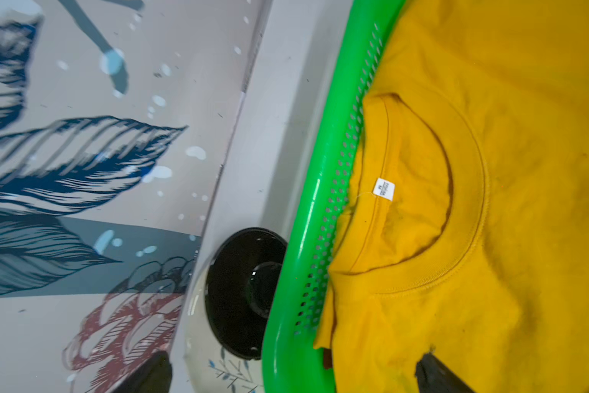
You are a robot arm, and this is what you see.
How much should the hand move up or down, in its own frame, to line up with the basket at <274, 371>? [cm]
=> 9.1 down
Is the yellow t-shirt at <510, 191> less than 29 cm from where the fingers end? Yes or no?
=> yes
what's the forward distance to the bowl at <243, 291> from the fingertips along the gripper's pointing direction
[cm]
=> 15.6
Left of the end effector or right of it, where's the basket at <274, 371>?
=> left
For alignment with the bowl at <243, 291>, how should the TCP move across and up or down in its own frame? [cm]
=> 5.9 to the left, then 10.7 down
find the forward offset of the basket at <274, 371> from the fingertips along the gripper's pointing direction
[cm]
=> 5.9
